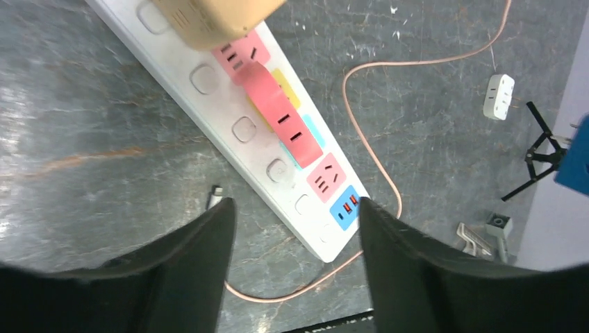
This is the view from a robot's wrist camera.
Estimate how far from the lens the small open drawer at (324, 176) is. Can't see any small open drawer
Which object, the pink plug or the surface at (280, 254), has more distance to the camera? The surface at (280, 254)
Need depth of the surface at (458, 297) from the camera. 5.7 cm
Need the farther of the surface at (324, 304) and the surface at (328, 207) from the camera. The surface at (324, 304)
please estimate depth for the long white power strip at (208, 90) 18.9 cm
